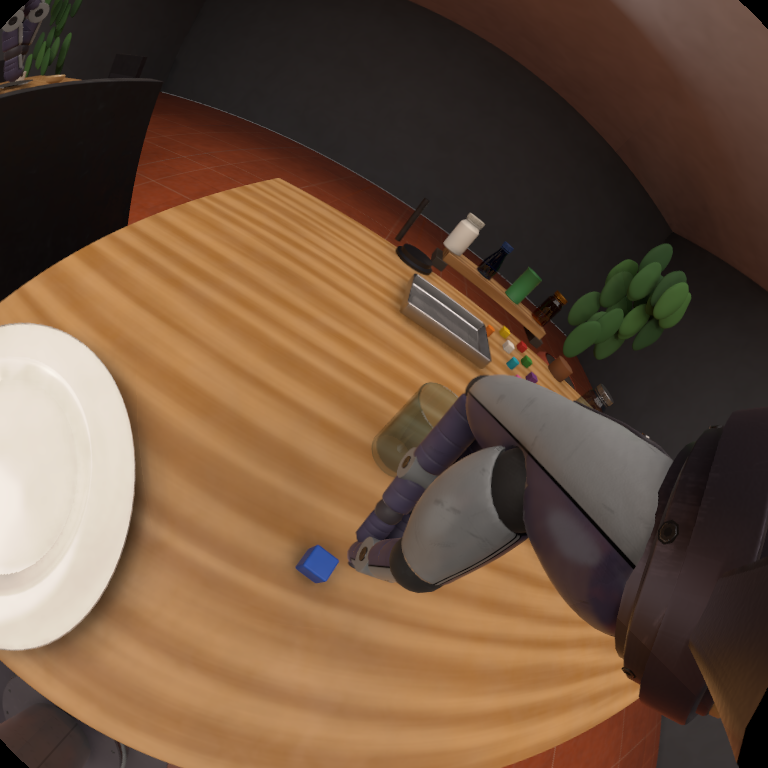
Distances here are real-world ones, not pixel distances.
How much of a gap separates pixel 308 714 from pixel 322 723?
0.014m

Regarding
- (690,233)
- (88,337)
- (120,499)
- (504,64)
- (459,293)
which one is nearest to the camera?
(120,499)

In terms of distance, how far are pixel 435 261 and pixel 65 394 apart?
0.844 meters

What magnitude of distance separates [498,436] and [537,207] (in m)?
6.042

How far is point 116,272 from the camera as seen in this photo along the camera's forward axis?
0.842ft

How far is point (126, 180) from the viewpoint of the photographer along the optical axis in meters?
0.422

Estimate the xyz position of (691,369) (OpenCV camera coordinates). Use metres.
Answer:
(4.290, -0.202, 2.902)

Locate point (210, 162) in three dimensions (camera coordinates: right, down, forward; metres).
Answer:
(-1.664, -2.124, 2.174)

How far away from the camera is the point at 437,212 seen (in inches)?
195.77

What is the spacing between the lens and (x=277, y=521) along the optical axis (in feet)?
0.740

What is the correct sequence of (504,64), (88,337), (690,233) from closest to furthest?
(88,337), (504,64), (690,233)

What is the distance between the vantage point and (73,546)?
10.9 cm

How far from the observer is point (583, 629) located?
31.0 cm

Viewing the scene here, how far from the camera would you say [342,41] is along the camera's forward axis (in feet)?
9.865

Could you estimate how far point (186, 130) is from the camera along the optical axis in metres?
2.464

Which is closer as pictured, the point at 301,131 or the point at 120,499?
the point at 120,499

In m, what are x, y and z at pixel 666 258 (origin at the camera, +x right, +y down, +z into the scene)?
(1.743, -0.774, 1.277)

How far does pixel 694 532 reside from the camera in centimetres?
2.5

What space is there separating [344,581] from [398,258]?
2.237ft

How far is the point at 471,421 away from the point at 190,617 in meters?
0.218

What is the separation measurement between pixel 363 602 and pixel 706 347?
5.240 meters

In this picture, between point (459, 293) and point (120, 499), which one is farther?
point (459, 293)

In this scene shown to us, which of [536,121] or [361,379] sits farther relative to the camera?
[536,121]
